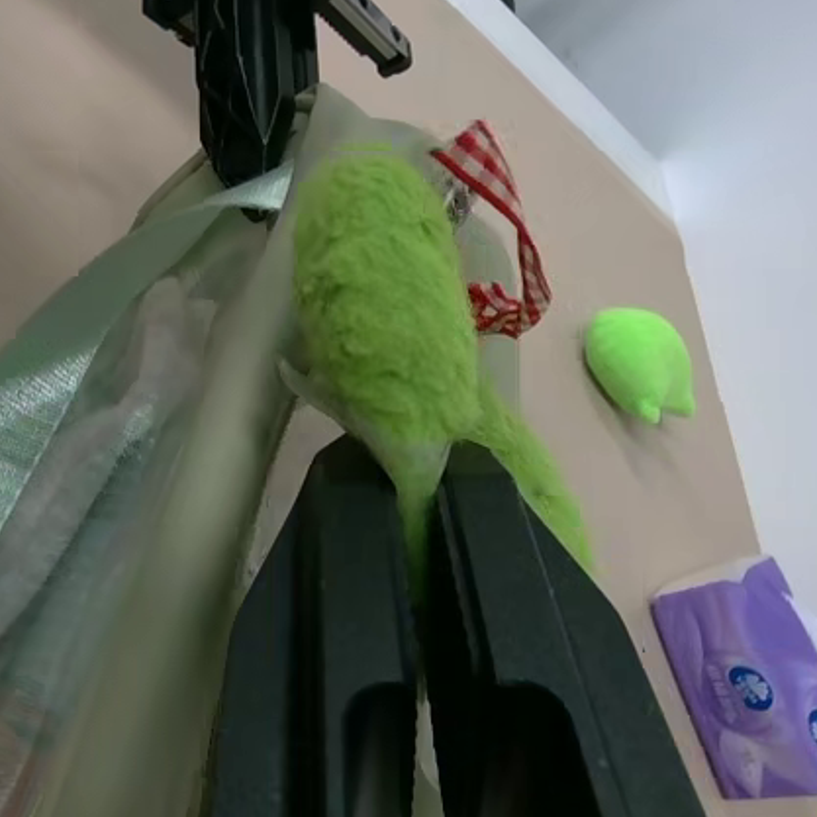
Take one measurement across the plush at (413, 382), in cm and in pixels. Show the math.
Actual span ≈ 1.8 cm
Edge pixels: (335, 417), (479, 354)
Span in the image = √((479 − 335)² + (417 − 354)²) = 157 px
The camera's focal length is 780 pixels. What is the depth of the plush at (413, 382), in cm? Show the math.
Depth = focal length × actual span ÷ span in the image = 780 × 1.8 ÷ 157 = 8.9 cm
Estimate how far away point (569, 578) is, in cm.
6.9
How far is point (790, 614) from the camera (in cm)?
42.7
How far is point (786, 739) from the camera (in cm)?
39.3
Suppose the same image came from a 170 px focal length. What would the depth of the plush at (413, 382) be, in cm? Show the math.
Depth = focal length × actual span ÷ span in the image = 170 × 1.8 ÷ 157 = 1.9 cm
